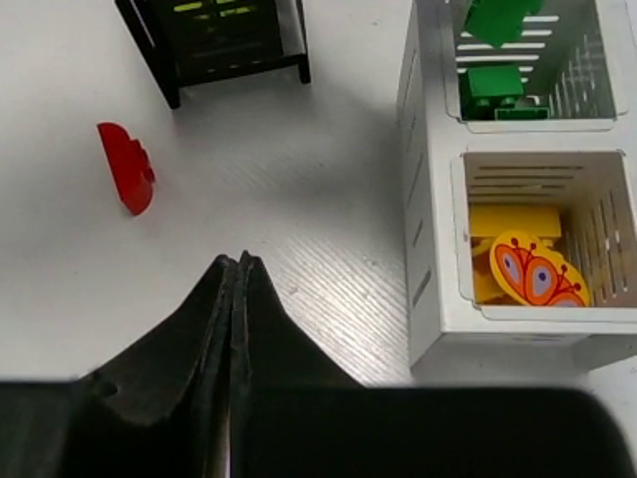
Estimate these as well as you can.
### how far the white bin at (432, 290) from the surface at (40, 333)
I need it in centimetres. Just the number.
27

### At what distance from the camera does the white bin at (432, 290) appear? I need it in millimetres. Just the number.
315

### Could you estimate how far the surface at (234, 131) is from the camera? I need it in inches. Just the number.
19

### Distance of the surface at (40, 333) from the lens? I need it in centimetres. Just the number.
43

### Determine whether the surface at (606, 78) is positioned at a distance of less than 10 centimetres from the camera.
no

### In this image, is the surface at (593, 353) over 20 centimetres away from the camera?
yes

